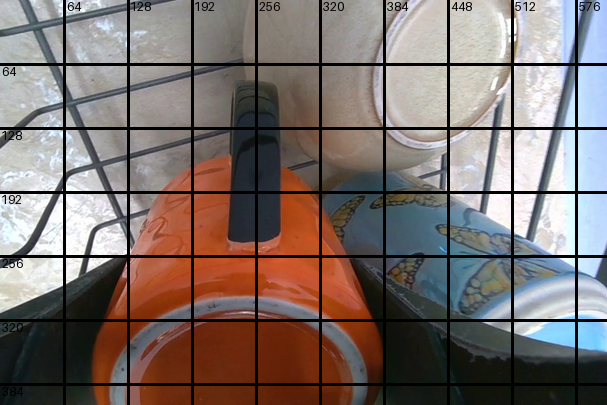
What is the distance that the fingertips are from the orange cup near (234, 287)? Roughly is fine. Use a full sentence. From the fingertips, the distance to the orange cup near (234, 287) comes to 0.07 meters.
